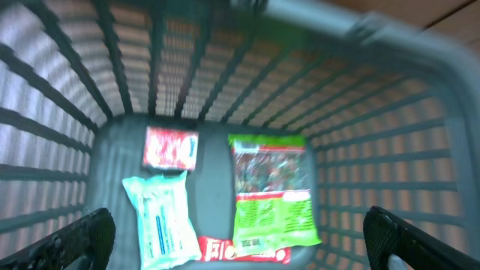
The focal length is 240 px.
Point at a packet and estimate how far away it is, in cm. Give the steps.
Pixel: (157, 193)
Endpoints: (137, 225), (187, 216)
Apparent size = sqrt((187 - 137)^2 + (225 - 216)^2) = 51 px
Actual size: about 6.8 cm
Distance = focal length * actual size / apparent size = 240 * 6.8 / 51 = 32.0 cm
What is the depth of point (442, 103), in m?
0.264
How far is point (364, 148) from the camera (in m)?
0.357
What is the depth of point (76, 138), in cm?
28.5
